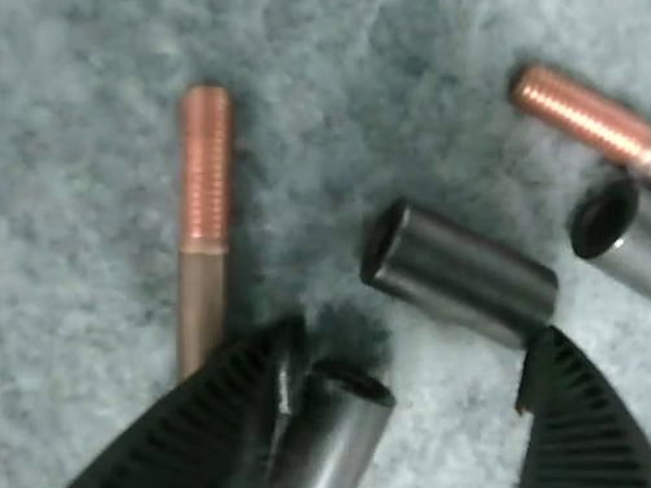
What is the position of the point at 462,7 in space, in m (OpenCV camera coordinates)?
(0.025, -0.044, 0.107)

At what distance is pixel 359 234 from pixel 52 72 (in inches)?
2.42

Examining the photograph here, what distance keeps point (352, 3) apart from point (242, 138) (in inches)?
1.25

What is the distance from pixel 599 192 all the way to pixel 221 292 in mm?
76

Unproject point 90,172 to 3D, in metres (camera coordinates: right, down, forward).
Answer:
(-0.042, -0.013, 0.107)

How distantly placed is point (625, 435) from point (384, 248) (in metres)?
0.048

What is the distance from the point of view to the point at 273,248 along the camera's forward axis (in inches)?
4.43

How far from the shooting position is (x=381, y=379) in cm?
11.9

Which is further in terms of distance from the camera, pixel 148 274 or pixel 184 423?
pixel 148 274

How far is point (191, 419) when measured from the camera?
90 mm

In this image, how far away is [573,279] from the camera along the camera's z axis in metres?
0.119

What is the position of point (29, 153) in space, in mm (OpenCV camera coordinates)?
(-52, -16, 106)

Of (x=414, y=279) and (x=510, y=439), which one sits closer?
(x=414, y=279)

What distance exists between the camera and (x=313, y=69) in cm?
10.7

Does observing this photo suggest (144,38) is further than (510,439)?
No

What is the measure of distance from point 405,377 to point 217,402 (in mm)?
42

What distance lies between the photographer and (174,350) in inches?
4.50

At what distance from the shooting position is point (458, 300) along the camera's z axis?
10.3cm

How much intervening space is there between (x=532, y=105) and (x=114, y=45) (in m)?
0.075

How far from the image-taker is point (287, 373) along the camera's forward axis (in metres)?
0.108

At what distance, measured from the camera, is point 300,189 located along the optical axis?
0.111 m
